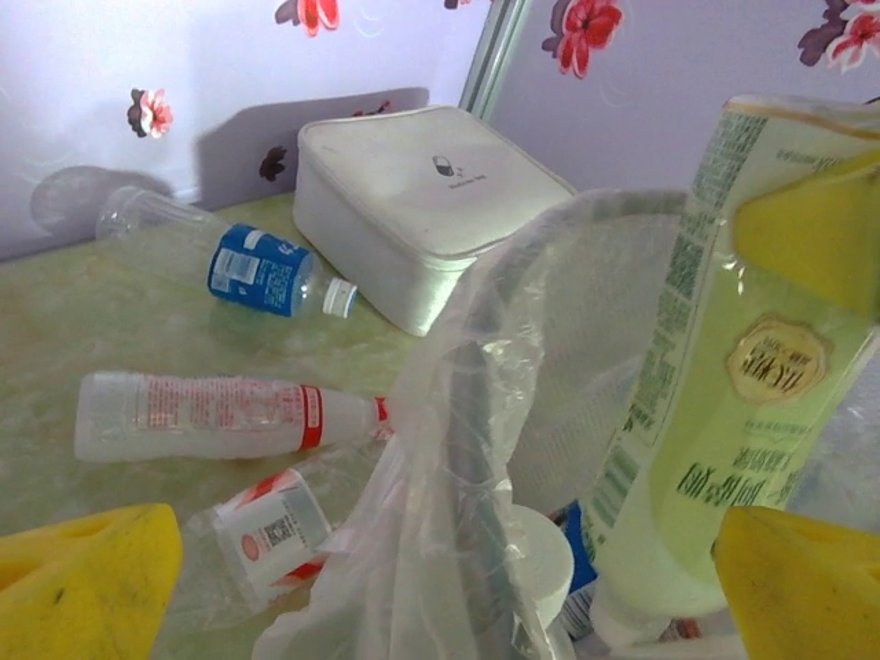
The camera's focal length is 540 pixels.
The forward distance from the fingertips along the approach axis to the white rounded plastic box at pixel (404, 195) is 419 mm.
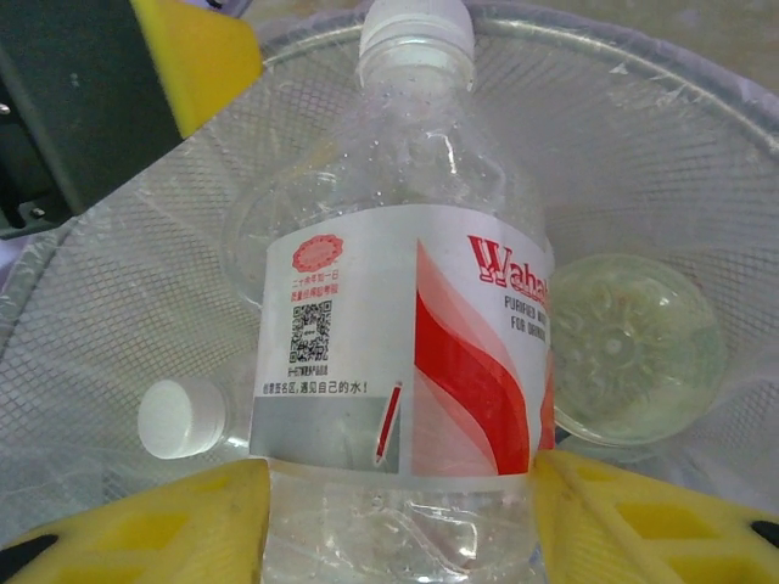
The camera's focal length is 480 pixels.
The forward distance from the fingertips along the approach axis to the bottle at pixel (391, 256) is 14 mm.
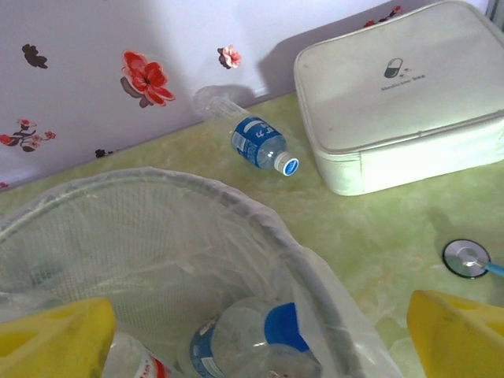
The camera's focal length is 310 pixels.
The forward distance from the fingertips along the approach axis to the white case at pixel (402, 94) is 320 mm.
